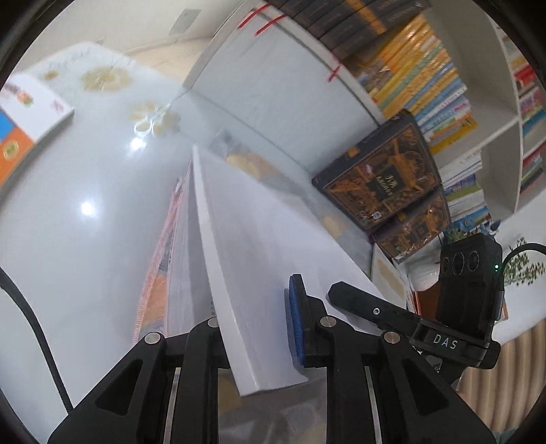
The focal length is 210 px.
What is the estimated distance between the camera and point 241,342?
7.0 cm

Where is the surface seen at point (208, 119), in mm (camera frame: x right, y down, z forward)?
(-89, -154, 263)

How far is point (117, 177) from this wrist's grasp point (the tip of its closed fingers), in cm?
15.1

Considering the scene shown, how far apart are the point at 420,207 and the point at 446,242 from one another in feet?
0.962

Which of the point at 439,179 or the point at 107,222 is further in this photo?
the point at 439,179

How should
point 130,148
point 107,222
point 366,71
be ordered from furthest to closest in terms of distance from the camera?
1. point 366,71
2. point 130,148
3. point 107,222

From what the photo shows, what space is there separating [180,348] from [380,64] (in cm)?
43.7

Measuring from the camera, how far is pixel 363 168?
343 mm

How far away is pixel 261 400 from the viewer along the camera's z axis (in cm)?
12.9

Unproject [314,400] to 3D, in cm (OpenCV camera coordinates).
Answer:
(4.5, 17.7, 15.8)

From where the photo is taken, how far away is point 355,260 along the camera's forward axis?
0.363 m

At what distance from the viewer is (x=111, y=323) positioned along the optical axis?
94 millimetres

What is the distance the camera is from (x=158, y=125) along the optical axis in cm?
19.6

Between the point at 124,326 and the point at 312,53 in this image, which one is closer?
the point at 124,326

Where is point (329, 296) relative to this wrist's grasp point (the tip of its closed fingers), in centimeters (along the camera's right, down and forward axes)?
(4.2, 1.4, 0.8)

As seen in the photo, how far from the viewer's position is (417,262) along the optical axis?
0.639 m

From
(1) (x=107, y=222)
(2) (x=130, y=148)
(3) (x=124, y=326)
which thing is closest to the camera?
(3) (x=124, y=326)

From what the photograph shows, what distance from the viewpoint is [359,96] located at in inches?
10.54

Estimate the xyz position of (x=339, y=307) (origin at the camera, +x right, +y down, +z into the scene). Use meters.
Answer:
(0.049, 0.057, 0.135)

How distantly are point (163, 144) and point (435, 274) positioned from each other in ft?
2.666

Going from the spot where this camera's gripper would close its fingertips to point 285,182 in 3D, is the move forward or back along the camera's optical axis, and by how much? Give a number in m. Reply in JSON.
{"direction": "forward", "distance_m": 0.186}

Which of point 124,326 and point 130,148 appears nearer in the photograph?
point 124,326

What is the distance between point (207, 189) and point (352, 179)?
0.303 m

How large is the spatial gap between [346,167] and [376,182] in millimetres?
74

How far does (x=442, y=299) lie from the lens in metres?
0.152

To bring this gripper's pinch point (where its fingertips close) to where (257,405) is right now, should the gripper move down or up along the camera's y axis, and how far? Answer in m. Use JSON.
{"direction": "down", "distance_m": 0.109}

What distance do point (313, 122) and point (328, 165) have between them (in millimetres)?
95
